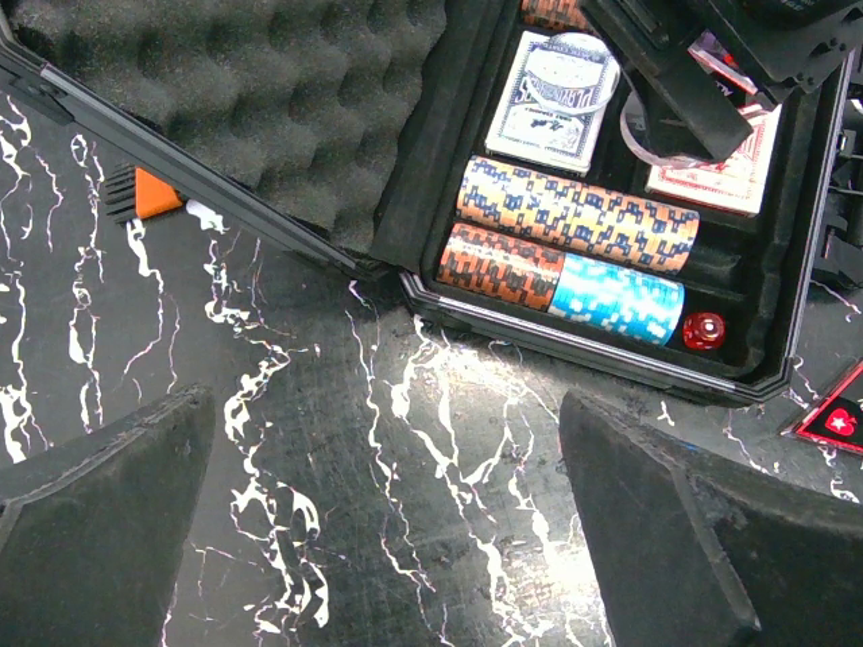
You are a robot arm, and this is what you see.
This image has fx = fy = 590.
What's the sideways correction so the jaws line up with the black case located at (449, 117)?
Around 35 millimeters to the right.
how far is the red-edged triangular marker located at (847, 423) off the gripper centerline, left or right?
It comes to 264 millimeters to the right.
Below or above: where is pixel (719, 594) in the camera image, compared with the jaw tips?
In the camera image, pixel (719, 594) is below the jaw tips.
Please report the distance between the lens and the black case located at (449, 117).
About 341 millimeters from the camera.
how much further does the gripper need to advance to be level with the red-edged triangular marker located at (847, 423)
88 millimeters forward.
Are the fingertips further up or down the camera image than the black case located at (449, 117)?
The fingertips are further down in the camera image.
